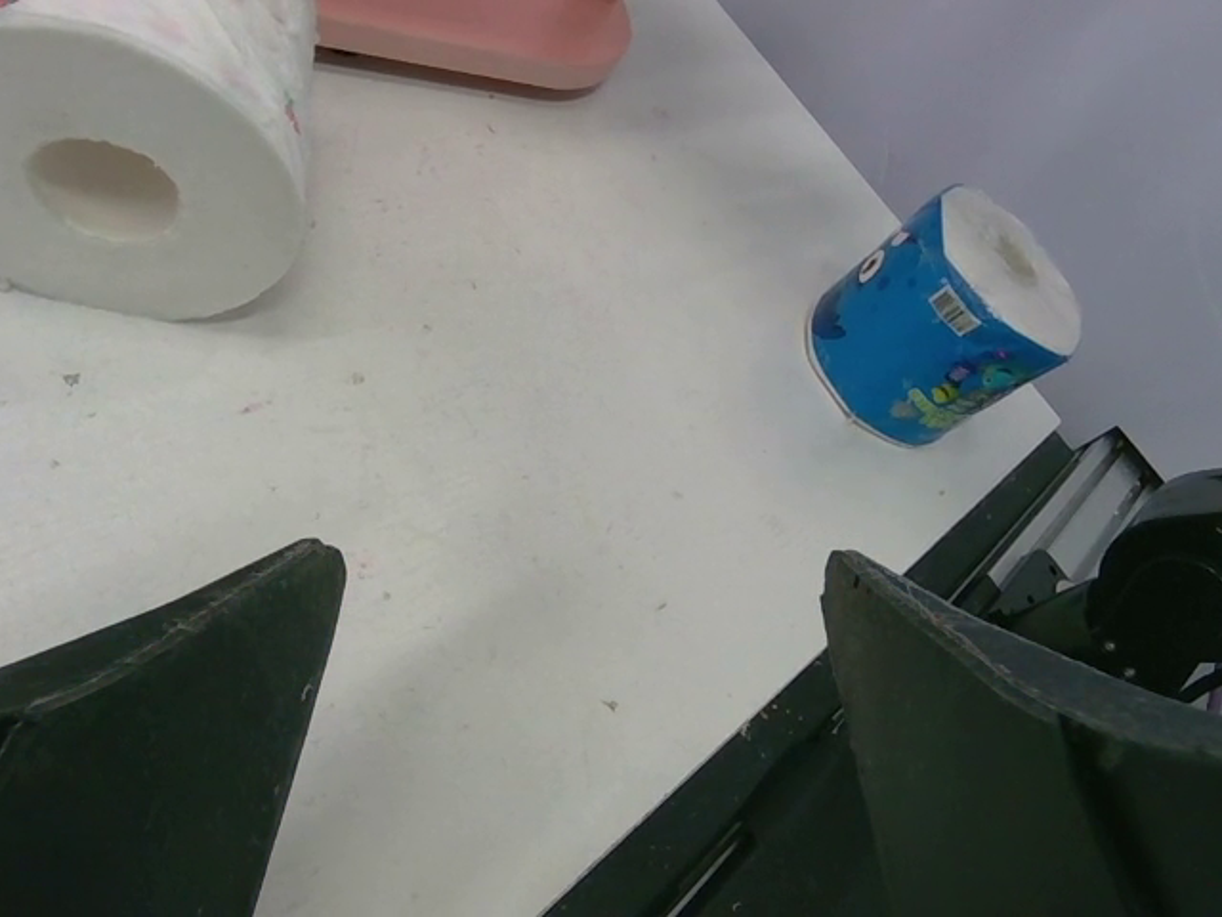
Were the white roll seen at x=84, y=123 exchanged with an item placed at the very middle of the picture, in which direction, left or right, would the white roll seen at x=84, y=123 be carried? Right
Suppose a half-photo thumbnail must exclude the white roll seen at x=84, y=123. Which half, right or left, should it show? Right
With pixel rows counted downward from the top edge, which has the smaller row number, the white roll seen at x=84, y=123 or the placed blue roll seen at x=946, y=323? The white roll
If a photographer sorted just the white roll seen at x=84, y=123 and the placed blue roll seen at x=946, y=323 into near and far layers, would the placed blue roll seen at x=946, y=323 go in the foreground or the background? The background
